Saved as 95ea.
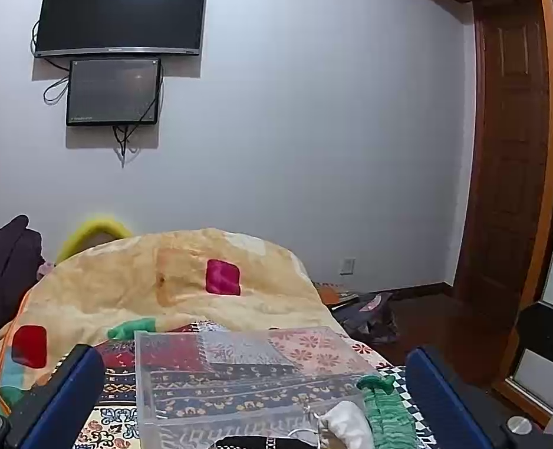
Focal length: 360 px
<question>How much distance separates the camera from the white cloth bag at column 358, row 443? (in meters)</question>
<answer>0.25m</answer>
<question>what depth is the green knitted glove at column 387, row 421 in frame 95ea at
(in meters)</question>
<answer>0.27m</answer>
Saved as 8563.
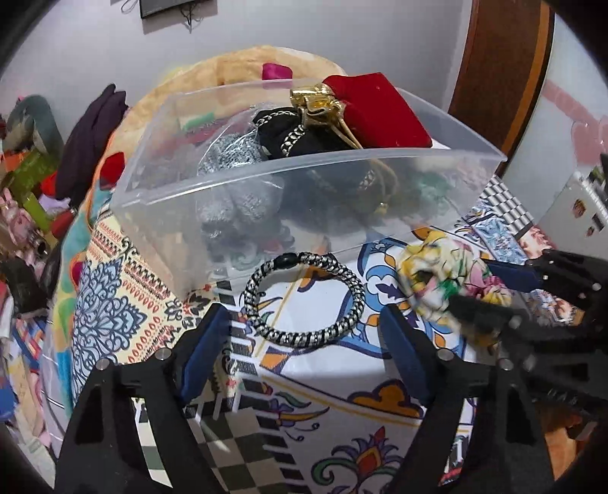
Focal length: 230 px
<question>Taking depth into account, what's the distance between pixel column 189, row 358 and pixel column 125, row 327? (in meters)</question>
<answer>0.08m</answer>
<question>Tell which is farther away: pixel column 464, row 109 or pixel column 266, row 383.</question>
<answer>pixel column 464, row 109</answer>
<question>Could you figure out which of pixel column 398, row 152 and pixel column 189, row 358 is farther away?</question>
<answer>pixel column 398, row 152</answer>
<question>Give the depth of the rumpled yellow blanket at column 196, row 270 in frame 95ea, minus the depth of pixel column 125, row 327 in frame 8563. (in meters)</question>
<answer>0.71m</answer>
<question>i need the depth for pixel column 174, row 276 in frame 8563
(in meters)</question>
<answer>0.11m</answer>
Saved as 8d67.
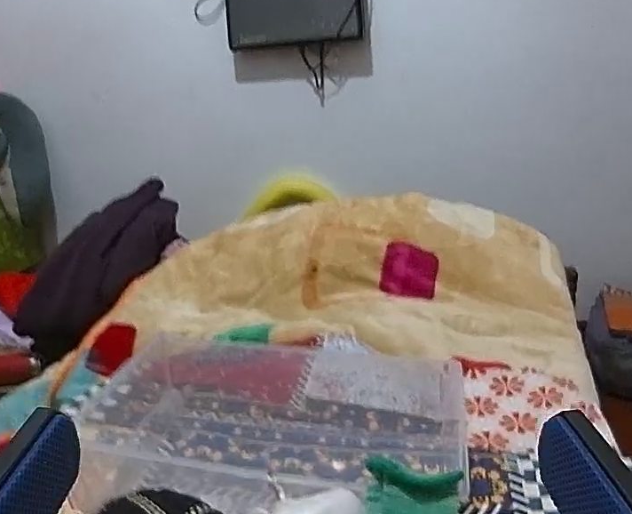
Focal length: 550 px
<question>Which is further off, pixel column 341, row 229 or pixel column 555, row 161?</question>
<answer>pixel column 555, row 161</answer>
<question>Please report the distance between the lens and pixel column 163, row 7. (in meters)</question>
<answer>1.56m</answer>
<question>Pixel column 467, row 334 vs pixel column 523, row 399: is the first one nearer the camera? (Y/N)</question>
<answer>N</answer>
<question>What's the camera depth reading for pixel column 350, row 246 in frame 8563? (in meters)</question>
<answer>0.15m</answer>
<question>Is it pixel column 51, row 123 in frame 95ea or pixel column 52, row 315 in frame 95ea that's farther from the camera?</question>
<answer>pixel column 51, row 123 in frame 95ea</answer>
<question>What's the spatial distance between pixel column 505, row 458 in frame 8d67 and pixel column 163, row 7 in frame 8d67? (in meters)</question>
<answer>1.62m</answer>
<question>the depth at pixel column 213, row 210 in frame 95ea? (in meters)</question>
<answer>1.65m</answer>
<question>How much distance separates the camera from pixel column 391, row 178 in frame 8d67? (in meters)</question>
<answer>1.62m</answer>
